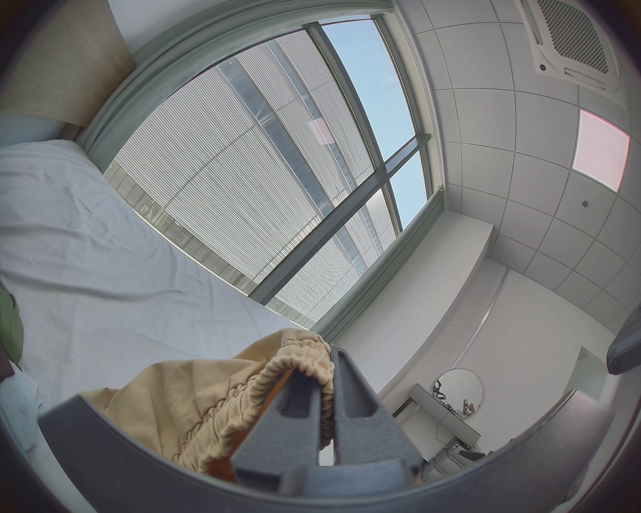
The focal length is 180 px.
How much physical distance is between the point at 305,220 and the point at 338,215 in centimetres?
29.1

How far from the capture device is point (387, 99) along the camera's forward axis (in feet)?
4.559

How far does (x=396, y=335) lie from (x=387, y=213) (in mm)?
1379

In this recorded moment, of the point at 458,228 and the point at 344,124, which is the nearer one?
the point at 344,124

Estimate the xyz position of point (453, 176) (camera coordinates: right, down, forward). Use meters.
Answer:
(1.759, -1.059, 1.919)

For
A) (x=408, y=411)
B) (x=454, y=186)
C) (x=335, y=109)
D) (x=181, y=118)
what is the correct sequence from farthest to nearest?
(x=454, y=186) > (x=408, y=411) > (x=335, y=109) > (x=181, y=118)

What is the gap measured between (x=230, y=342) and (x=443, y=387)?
8.419 ft

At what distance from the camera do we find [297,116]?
107.4cm

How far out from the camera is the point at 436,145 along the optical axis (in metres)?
1.749

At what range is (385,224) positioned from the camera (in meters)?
2.003

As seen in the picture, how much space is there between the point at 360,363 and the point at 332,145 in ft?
7.032

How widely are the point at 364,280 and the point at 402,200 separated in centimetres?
109.5

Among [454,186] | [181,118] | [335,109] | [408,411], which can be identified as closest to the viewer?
[181,118]

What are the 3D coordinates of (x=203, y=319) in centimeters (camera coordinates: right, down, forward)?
(-46.0, 24.6, 60.8)

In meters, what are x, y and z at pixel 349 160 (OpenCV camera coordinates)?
(0.257, -0.854, 1.473)

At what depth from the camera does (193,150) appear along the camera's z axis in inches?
31.85

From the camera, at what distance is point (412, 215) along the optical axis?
228.5 centimetres

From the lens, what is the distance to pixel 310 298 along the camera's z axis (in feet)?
5.733

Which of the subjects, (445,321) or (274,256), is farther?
(445,321)

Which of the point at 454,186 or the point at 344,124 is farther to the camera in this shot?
the point at 454,186

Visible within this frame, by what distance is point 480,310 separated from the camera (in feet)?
6.511

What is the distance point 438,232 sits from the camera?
2.264 metres

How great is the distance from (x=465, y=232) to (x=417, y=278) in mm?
1011
